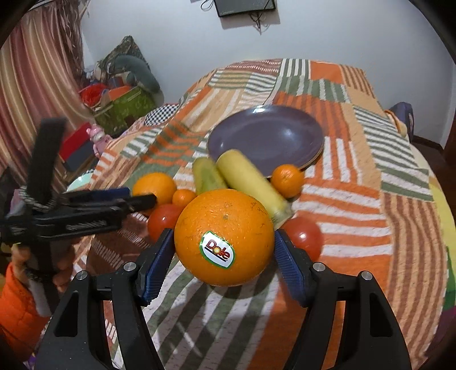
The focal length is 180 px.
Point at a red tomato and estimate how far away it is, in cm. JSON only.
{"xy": [304, 233], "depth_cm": 12.7}
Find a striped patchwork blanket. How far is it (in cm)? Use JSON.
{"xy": [368, 193], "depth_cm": 16.4}
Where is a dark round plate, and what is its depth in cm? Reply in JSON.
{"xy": [273, 135], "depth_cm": 28.7}
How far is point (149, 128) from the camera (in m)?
0.443
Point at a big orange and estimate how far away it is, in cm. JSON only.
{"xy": [224, 233], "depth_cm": 9.0}
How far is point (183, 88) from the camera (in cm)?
136.4
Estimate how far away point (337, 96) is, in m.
0.343
